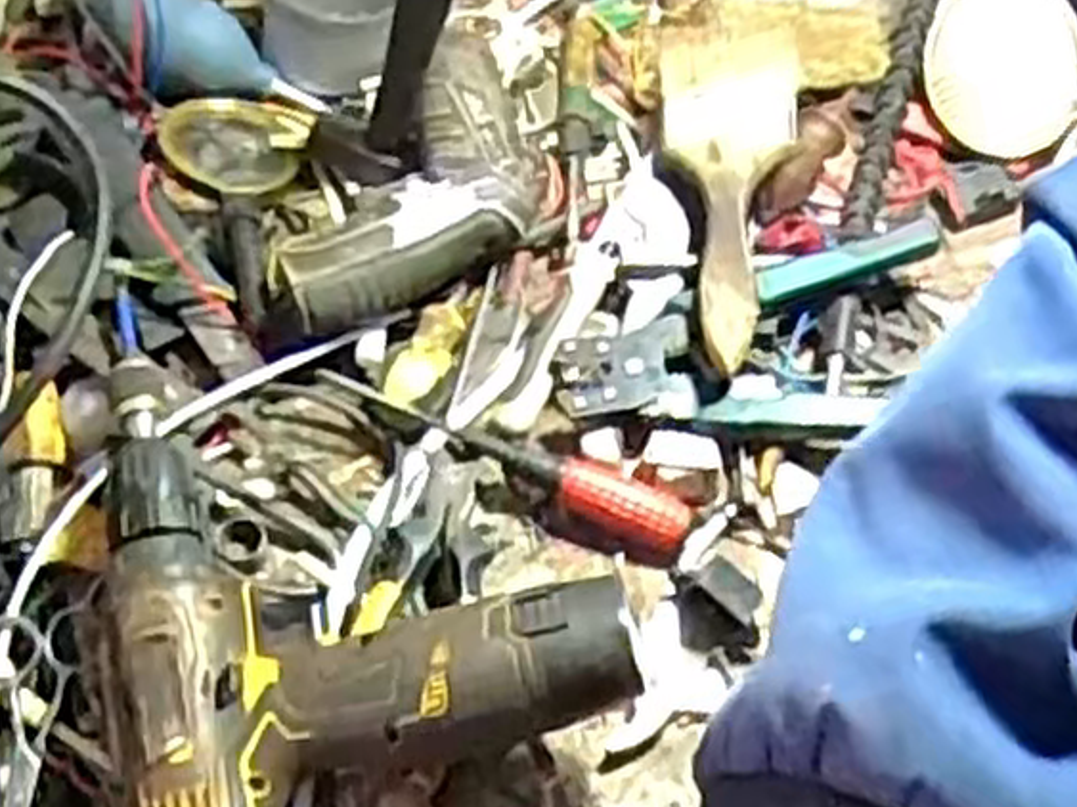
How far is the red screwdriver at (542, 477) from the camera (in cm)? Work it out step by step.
Opposite edges: (325, 381), (689, 506)
True span parallel to the image plane: about 16.4 cm
Span in pixels = sqrt((689 - 325)^2 + (506 - 381)^2) = 385 px
Focal length: about 1450 px
Depth = focal length * true span / span in pixels = 1450 * 16.4 / 385 = 61.8 cm
